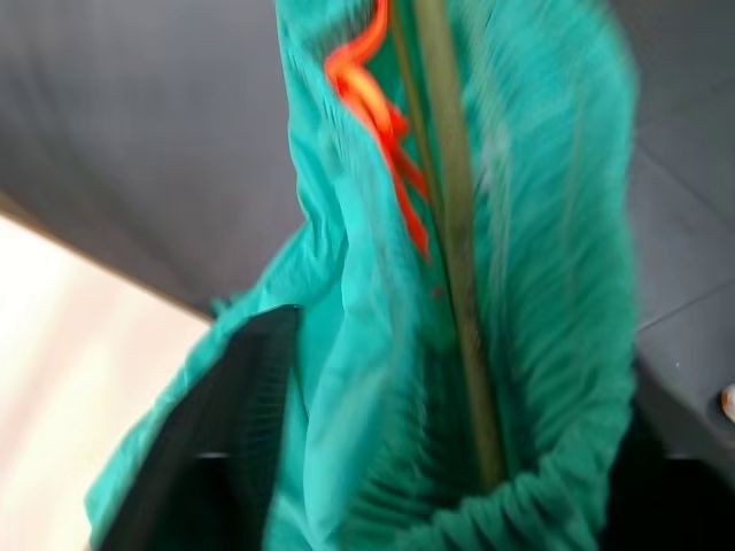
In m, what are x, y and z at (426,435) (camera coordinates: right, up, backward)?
(0.011, -0.029, -0.082)

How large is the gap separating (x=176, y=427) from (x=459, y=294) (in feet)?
0.181

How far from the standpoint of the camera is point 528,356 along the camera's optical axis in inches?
2.95

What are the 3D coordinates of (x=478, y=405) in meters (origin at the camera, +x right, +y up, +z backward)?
(0.020, -0.023, -0.080)

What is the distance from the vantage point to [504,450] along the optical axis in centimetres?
7.5

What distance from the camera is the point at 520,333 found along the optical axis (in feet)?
0.254

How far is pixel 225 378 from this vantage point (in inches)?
2.93

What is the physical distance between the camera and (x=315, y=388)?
0.105 metres

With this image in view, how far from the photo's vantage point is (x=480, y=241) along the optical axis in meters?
0.089

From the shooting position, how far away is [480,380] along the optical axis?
0.082 m

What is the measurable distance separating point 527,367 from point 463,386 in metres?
0.013

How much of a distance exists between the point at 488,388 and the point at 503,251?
25 millimetres

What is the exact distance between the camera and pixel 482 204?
9.2cm

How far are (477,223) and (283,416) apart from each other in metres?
0.053

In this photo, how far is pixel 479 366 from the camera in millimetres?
83

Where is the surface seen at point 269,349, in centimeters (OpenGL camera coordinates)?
(-1.7, -1.3, -8.1)
